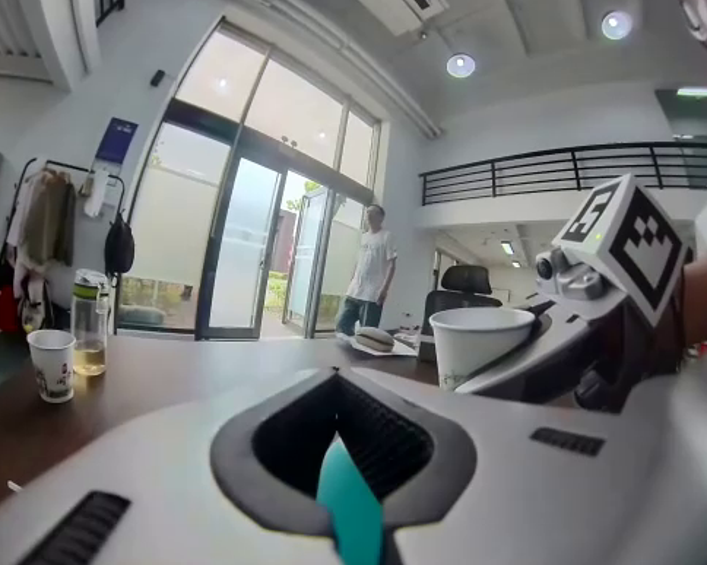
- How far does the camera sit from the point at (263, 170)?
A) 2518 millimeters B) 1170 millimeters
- A
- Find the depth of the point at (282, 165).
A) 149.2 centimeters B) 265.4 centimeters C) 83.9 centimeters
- B
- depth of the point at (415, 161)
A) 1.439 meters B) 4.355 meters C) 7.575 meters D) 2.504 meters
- B
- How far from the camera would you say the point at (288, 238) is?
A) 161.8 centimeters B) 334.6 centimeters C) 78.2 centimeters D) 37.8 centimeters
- B
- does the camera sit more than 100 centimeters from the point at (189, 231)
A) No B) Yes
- B
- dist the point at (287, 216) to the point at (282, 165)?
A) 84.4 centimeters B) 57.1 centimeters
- A
